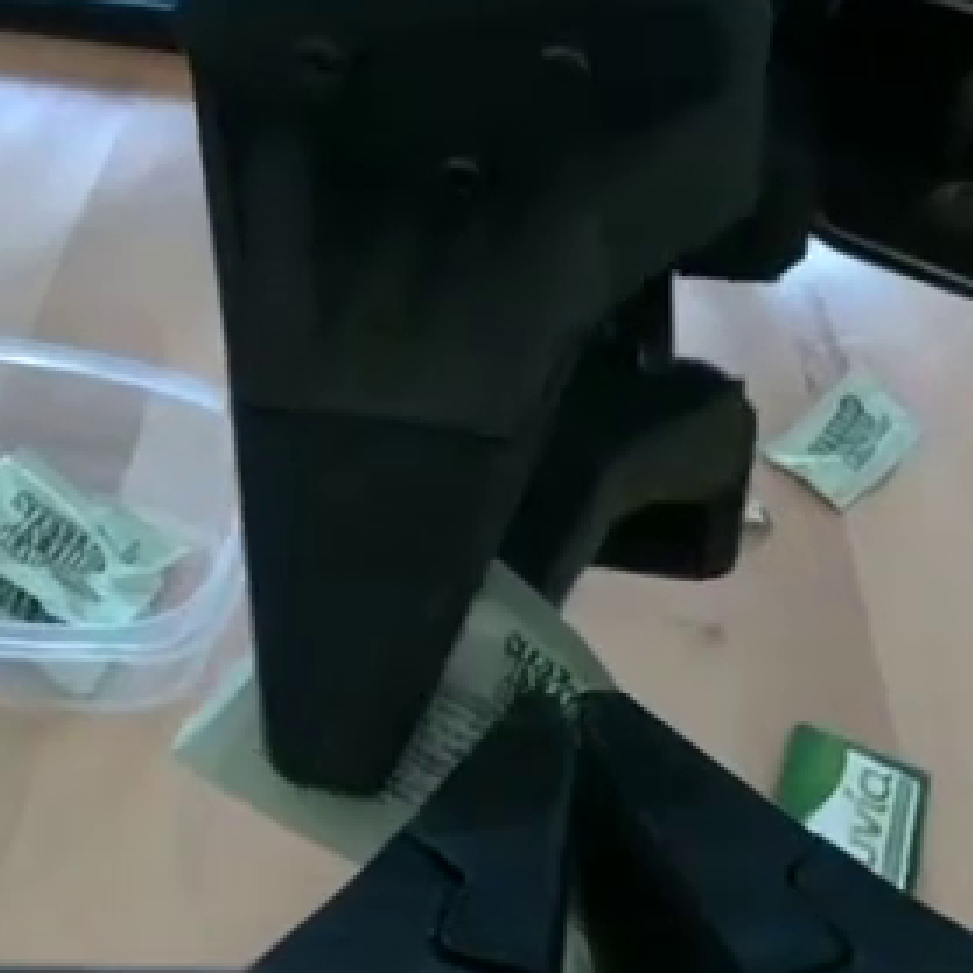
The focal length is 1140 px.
A grasp on the green packet located at <852, 439> requires a jaw opening of about 3 centimeters.
